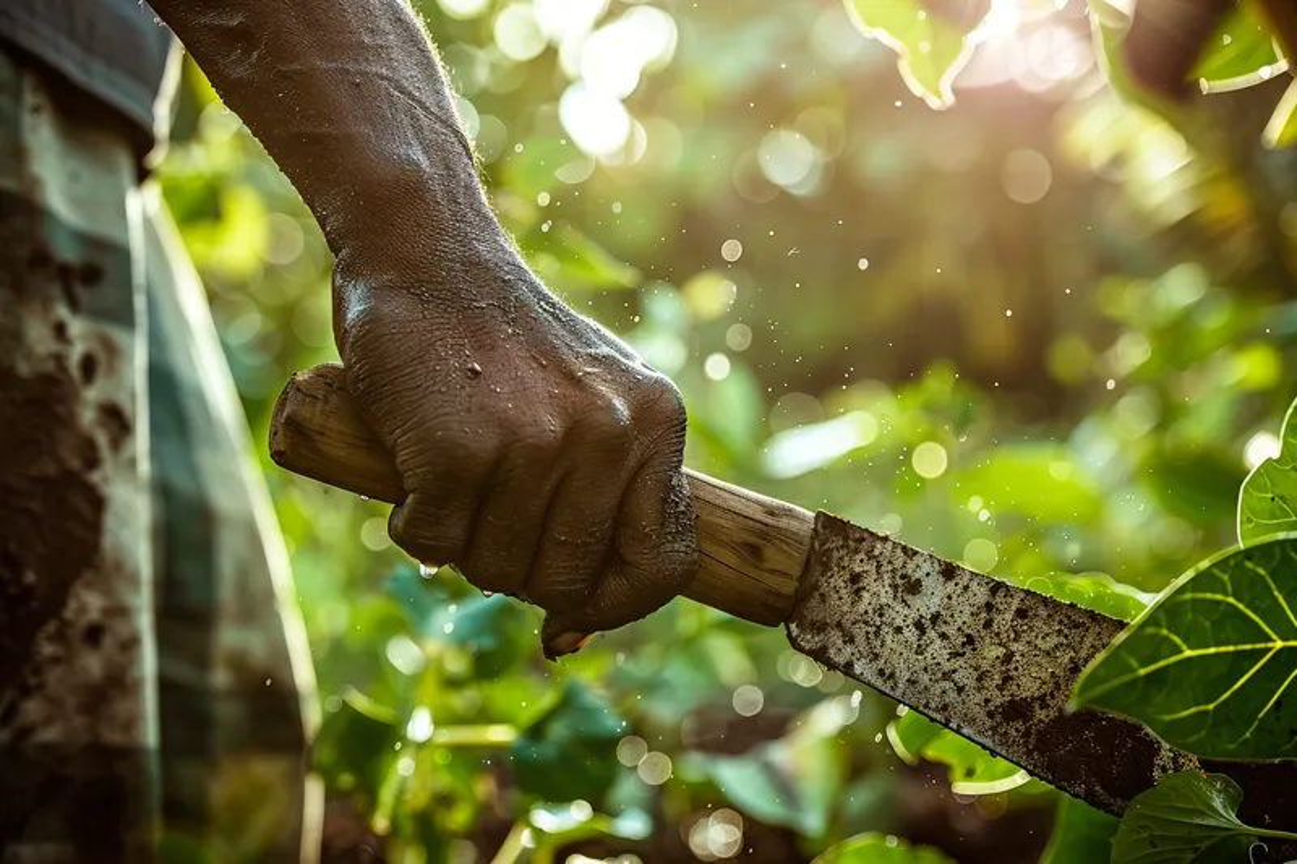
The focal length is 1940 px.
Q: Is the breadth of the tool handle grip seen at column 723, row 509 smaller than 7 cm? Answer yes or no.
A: yes
